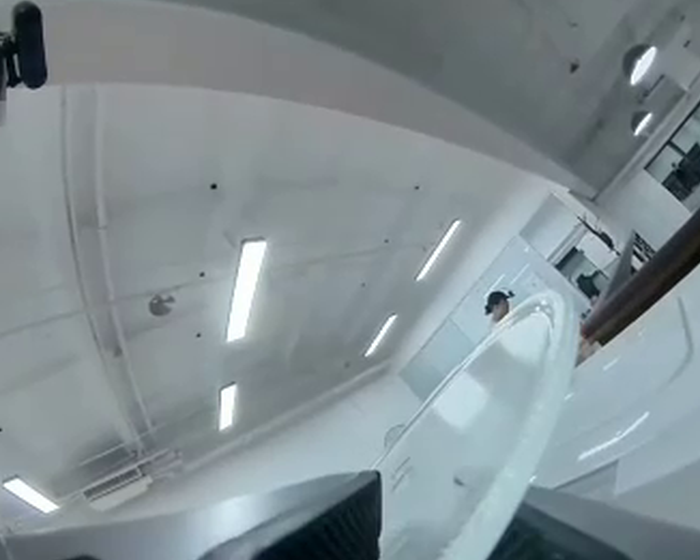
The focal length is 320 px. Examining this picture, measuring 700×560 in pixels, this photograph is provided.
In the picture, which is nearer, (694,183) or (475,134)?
(475,134)

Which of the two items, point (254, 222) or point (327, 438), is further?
point (327, 438)

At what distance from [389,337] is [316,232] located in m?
3.051

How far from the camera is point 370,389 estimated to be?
18.840 ft

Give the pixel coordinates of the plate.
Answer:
(462, 477)

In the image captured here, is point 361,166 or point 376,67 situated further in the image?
point 361,166

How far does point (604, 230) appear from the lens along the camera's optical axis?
3414 millimetres

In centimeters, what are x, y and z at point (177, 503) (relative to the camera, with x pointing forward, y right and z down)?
(364.3, -246.4, 287.0)

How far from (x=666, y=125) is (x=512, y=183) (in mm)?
2925

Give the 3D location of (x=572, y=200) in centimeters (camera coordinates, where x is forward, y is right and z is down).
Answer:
(374.7, 297.7, -118.2)

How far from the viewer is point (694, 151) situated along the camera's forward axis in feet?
10.028

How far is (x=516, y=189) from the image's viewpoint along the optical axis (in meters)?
4.247

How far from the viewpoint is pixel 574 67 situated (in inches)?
100.43

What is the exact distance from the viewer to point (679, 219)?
322.4 centimetres

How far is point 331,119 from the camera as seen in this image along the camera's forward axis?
2.566 meters

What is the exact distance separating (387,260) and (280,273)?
1.522 metres

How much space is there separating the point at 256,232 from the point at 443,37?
215.5 cm

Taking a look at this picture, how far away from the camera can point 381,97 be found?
1.288 metres
